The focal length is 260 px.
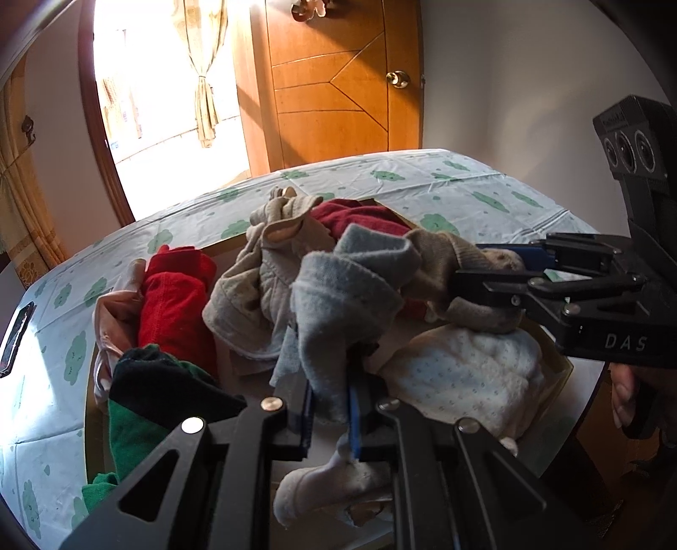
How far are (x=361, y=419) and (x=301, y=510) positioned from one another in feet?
0.156

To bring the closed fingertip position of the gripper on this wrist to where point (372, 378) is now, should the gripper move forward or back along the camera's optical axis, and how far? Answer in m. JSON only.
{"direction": "back", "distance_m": 0.038}

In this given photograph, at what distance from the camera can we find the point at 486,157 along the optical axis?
0.680m

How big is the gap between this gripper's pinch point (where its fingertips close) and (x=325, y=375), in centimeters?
4.1

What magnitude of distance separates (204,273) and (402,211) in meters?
0.246

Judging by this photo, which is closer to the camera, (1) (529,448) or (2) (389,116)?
(1) (529,448)

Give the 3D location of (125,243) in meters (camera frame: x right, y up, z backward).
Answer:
(-0.343, 0.079, -0.323)

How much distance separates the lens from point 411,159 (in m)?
0.501

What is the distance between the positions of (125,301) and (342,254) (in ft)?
0.536

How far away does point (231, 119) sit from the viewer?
2143 mm

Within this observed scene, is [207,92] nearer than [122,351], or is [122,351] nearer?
[122,351]

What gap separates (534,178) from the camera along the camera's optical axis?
23.93 inches

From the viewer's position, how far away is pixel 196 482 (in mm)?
47

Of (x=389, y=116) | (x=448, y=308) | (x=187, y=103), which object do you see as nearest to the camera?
(x=448, y=308)

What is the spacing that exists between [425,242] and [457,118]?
2.771 ft

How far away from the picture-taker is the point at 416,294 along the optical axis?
0.122m

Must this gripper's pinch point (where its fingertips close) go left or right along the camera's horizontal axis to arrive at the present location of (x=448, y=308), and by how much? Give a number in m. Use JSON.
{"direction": "right", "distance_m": 0.058}

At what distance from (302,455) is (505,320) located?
113 millimetres

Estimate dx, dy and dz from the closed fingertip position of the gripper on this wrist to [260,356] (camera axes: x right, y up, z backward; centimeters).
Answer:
(-4.2, -0.3, -1.2)

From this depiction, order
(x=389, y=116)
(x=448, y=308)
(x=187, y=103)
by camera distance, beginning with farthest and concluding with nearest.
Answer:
(x=187, y=103), (x=389, y=116), (x=448, y=308)

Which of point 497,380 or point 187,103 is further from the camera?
point 187,103

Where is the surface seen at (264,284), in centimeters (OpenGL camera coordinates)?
(-4.0, 0.3, -14.9)

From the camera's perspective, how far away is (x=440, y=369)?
3.89 inches

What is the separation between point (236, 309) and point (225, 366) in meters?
0.047

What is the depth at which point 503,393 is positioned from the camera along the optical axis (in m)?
0.082

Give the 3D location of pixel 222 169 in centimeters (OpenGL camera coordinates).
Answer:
(-116.3, 126.8, -233.9)

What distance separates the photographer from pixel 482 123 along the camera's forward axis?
614 millimetres
